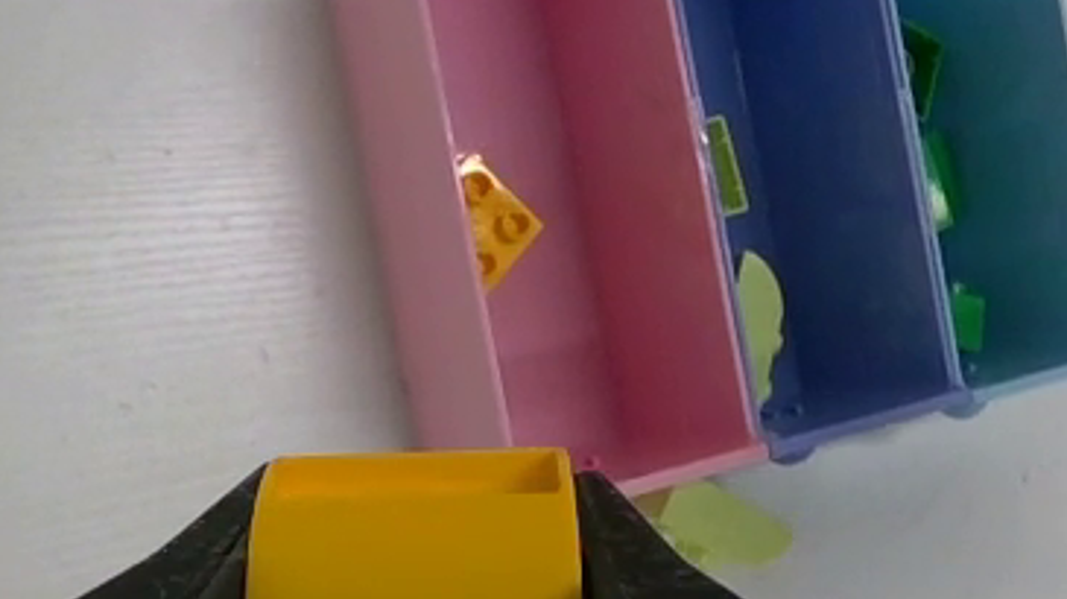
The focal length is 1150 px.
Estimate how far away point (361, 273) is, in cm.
34.8
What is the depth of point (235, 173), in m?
0.34
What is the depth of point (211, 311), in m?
0.33
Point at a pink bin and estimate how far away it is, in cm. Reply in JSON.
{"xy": [507, 24], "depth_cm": 36.6}
